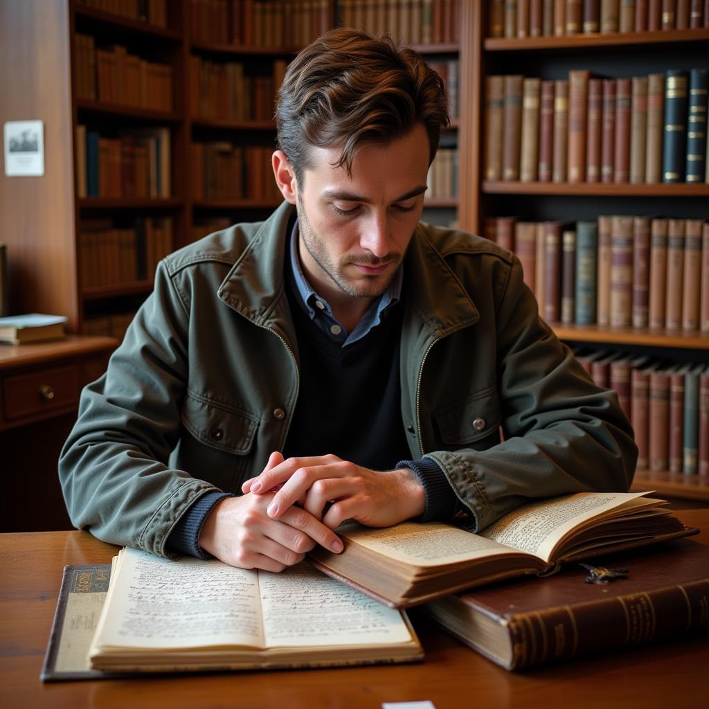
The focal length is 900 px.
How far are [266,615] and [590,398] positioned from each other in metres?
0.70

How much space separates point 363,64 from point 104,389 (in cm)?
64

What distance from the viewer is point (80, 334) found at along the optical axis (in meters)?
2.89

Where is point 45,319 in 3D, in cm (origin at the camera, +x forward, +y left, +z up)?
(272, 94, 11)

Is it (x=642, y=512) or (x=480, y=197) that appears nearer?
(x=642, y=512)

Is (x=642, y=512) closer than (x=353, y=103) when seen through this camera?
Yes

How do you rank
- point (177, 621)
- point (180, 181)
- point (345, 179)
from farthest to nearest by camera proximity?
1. point (180, 181)
2. point (345, 179)
3. point (177, 621)

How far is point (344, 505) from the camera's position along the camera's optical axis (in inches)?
40.4

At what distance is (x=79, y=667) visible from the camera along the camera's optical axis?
82cm

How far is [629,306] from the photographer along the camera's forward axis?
271 cm

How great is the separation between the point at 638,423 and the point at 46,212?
1968 mm

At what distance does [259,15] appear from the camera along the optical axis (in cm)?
365

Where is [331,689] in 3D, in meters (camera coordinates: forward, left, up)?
(0.80, 0.02, -0.30)

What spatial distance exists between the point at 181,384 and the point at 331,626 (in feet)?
2.10

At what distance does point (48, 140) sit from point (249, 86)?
1175 mm

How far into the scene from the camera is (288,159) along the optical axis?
146 centimetres

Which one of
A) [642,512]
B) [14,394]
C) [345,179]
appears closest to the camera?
[642,512]

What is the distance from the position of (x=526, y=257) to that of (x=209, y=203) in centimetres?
143

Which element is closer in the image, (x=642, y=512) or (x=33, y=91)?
(x=642, y=512)

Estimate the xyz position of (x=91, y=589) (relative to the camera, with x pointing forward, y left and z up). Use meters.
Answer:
(0.99, 0.29, -0.26)

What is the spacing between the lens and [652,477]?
265cm

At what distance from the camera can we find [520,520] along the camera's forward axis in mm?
1099

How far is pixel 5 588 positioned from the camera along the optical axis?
40.1 inches
